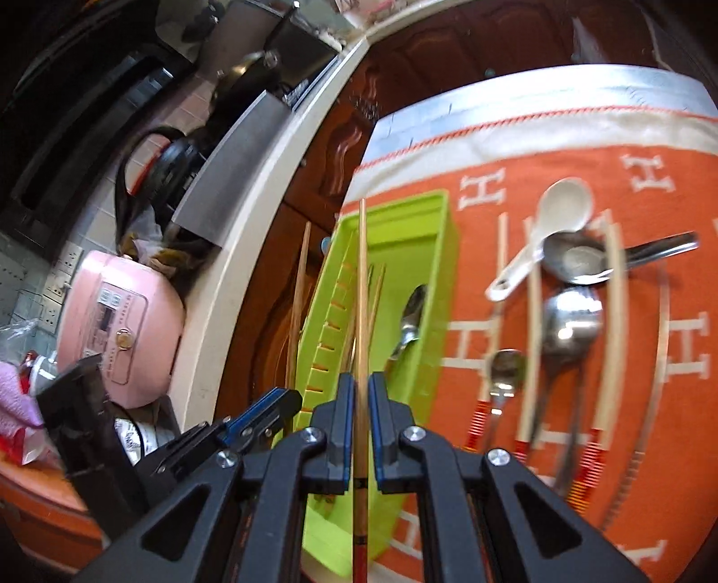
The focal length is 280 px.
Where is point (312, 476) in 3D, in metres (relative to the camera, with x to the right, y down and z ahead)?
(-0.013, 0.047, 0.066)

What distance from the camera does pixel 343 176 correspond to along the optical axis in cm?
51.1

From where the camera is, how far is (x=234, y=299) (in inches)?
12.40

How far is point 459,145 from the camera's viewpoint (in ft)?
0.857

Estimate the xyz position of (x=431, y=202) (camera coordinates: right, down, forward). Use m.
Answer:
(0.058, -0.085, 0.203)

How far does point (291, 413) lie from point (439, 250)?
148 millimetres

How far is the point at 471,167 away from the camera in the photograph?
9.43 inches

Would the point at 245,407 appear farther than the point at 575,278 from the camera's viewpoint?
Yes

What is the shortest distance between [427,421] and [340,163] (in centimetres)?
50.6

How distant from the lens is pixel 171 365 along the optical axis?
0.345 m

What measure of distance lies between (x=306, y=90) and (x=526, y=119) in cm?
55.4

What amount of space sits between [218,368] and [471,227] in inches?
12.29

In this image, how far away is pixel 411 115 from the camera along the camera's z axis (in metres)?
0.359

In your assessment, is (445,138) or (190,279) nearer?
(445,138)

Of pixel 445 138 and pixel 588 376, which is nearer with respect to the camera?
pixel 588 376

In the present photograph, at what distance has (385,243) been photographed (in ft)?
0.901

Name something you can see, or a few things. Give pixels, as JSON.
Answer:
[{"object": "cooker", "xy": [120, 332]}]

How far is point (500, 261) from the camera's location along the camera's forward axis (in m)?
0.188
